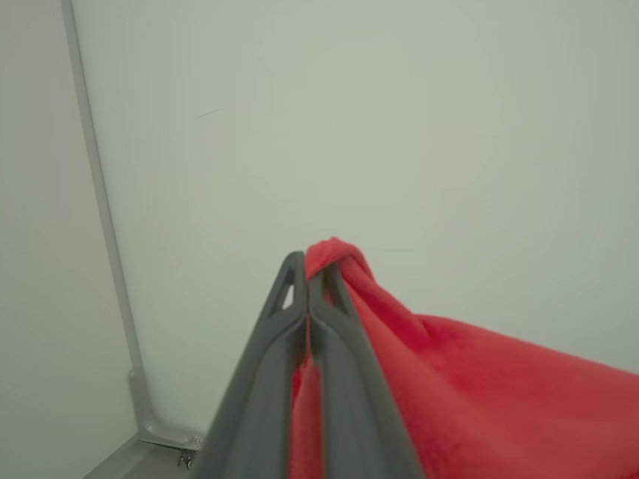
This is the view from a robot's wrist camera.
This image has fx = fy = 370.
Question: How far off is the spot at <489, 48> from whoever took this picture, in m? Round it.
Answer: Maybe 0.62 m.

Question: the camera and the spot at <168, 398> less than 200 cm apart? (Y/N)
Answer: Y

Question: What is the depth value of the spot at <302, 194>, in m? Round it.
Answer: It's 0.78 m away.

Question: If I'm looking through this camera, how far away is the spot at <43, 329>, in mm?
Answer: Its depth is about 779 mm.

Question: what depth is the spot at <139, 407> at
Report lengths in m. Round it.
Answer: 0.99 m, roughly.

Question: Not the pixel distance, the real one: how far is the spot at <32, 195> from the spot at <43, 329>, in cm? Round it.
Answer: My estimate is 31 cm.

